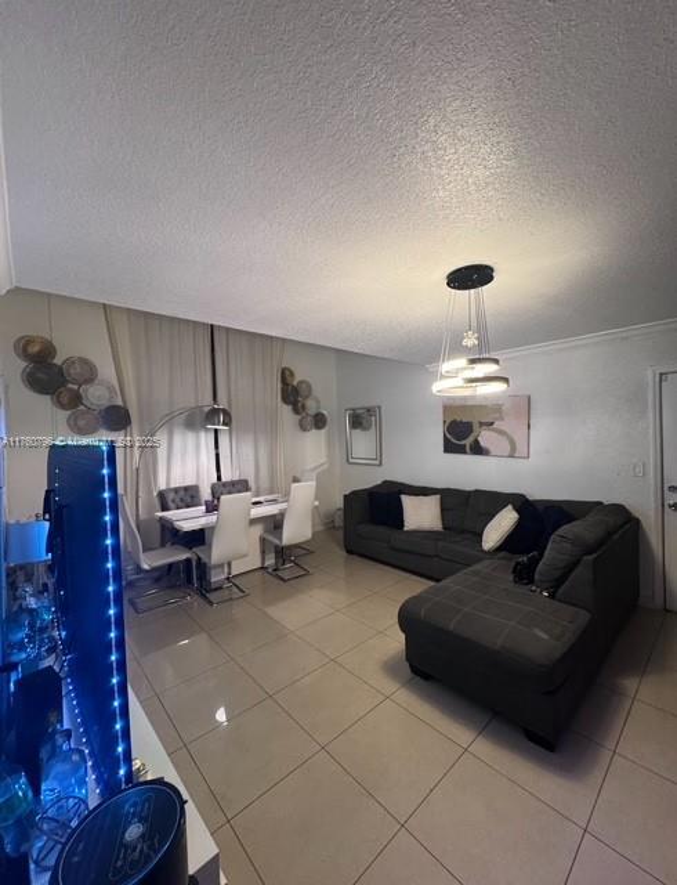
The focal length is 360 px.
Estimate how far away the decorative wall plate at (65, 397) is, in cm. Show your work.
Opposite edges: (51, 399), (82, 399)
Actual size ~ 28.9 cm
Size in the image = 82 - 51 = 31 px
Distance from the camera = focal length * actual size / size in the image = 360 * 28.9 / 31 = 335.6 cm
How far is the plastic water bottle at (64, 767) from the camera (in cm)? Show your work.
Opposite edges: (64, 728), (64, 798)
Actual size ~ 15.4 cm
Size in the image = 798 - 728 = 70 px
Distance from the camera = focal length * actual size / size in the image = 360 * 15.4 / 70 = 79.2 cm
